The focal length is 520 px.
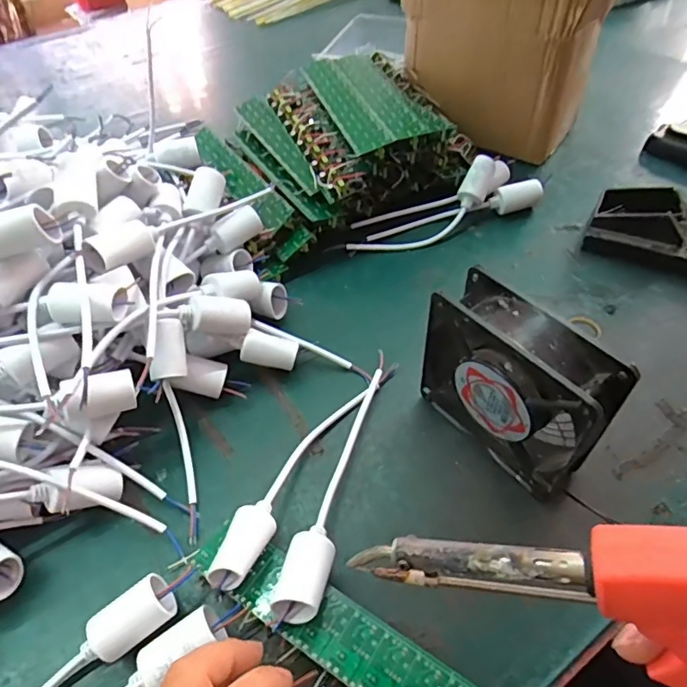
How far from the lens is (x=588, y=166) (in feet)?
1.989

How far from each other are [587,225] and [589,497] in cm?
28.8

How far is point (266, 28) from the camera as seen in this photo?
956 millimetres

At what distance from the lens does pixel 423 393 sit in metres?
0.412

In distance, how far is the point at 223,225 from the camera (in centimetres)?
45.6

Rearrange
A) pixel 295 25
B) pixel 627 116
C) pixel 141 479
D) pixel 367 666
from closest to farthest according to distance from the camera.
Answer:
pixel 367 666 → pixel 141 479 → pixel 627 116 → pixel 295 25

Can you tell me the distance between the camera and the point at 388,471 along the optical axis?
379 mm

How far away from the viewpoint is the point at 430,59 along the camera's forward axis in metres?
0.587

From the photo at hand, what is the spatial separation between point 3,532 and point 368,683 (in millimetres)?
258

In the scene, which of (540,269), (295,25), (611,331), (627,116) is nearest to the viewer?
(611,331)

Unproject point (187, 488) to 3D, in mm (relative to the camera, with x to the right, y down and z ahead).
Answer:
(-111, 103, 371)

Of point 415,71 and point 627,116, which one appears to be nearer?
point 415,71

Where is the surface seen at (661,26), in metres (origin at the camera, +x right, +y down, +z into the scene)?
(0.556, -0.554, 0.909)

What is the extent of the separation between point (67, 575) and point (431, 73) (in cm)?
59.9

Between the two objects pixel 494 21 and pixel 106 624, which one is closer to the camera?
pixel 106 624

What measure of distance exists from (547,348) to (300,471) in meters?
0.195

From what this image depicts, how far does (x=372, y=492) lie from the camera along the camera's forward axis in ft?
1.215

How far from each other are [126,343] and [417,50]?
0.461m

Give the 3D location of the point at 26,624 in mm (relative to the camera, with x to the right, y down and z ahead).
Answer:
(-198, 176, 325)

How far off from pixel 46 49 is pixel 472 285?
97.0cm

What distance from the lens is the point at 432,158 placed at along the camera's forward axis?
551mm

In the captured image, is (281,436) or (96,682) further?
(281,436)

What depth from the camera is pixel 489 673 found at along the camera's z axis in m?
0.298
